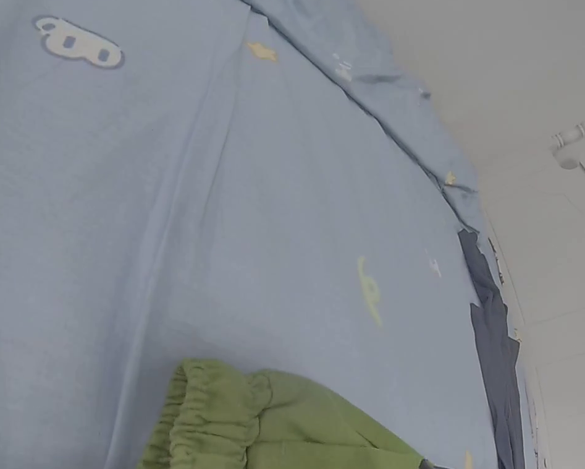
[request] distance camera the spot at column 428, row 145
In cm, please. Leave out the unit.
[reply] 60
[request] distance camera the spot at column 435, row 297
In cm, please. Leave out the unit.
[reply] 35
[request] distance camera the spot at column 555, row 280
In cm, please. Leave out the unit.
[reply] 86
